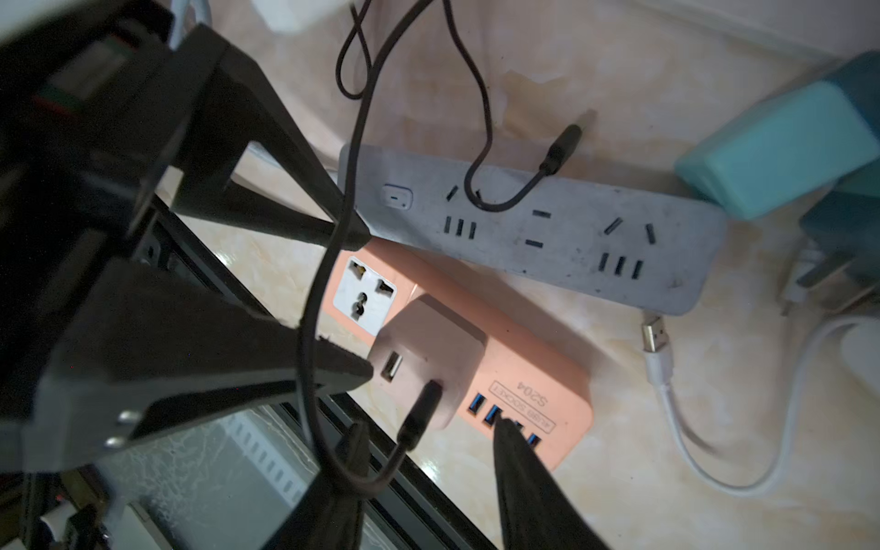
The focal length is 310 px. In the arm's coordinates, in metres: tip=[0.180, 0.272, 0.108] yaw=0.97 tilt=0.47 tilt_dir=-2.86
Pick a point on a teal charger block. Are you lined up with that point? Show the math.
Teal charger block: at (793, 147)
Where the gripper would land: (453, 403)
Gap right in the image: about 0.098 m
Gap up in the image: about 0.084 m
Image right, in the arm's axes = (cos(yaw), sin(yaw)) = (cos(0.97), sin(0.97)) = (0.565, 0.825)
Image up, in the arm's axes = (-sin(yaw), cos(yaw)) = (-0.825, 0.565)
Move = gap right * image right + gap up * image up = 0.098 * (0.565, 0.825) + 0.084 * (-0.825, 0.565) = (-0.014, 0.128) m
Target = tip + move = (0.180, 0.272) + (-0.014, 0.128) = (0.166, 0.400) m
Distance to move = sqrt((-0.014)^2 + 0.128^2) = 0.129 m
Lined up (within 0.02 m)? 0.129 >= 0.02, so no
